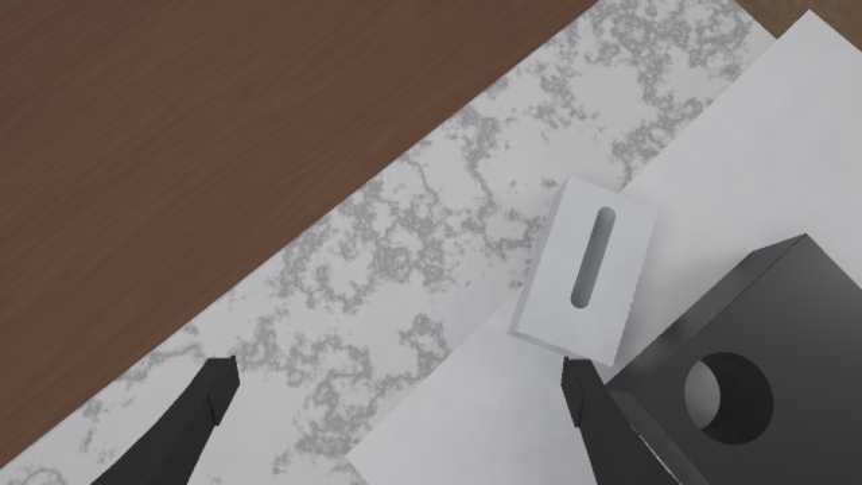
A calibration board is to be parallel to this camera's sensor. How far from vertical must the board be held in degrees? 77
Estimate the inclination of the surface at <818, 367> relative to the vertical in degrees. 90
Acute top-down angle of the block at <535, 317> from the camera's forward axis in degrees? 16
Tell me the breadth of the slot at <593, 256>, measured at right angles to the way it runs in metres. 0.01
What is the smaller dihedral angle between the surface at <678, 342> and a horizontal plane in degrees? 89
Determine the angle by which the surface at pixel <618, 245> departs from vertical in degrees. 90
